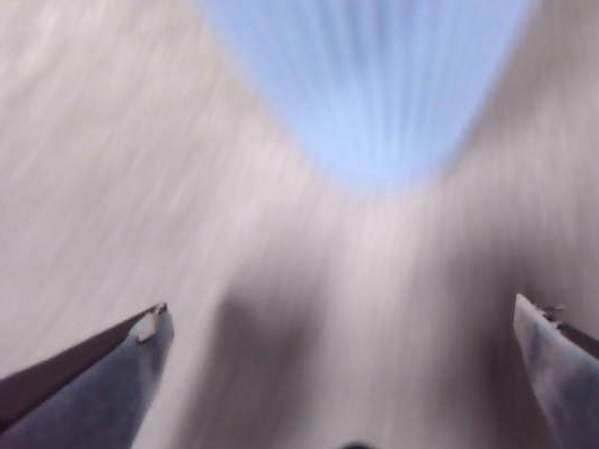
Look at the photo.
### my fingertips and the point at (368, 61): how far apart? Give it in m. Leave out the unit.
0.071

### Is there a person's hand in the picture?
No, no hand is visible.

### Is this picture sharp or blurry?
It's quite blurry, with the background streaked as if the camera was moving.

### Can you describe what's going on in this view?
Two gripper fingers reach in from the lower left and lower right corners over a pale, blurred surface. A light blue, ridged object with a rounded end comes down from the top edge, and soft dark shadows fall across the lower part of the surface.

